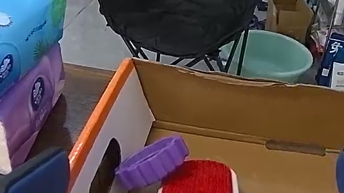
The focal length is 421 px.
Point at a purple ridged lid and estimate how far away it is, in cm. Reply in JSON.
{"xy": [153, 162], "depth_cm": 26.7}
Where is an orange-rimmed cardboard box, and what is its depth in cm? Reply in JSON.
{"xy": [296, 101], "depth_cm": 36.0}
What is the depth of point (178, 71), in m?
0.36
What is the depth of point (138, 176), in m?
0.27
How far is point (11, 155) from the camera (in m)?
0.30
